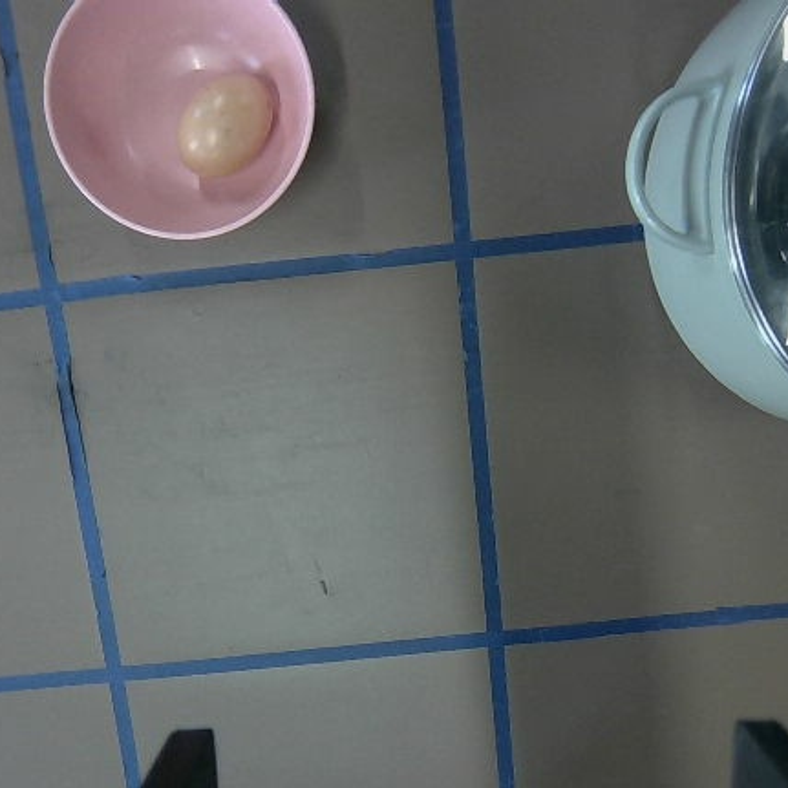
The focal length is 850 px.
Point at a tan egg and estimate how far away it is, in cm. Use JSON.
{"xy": [227, 125], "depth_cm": 43.4}
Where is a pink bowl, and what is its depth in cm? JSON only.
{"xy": [114, 165], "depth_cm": 44.8}
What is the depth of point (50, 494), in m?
0.510
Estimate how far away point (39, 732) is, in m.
0.538
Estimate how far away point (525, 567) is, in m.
0.516
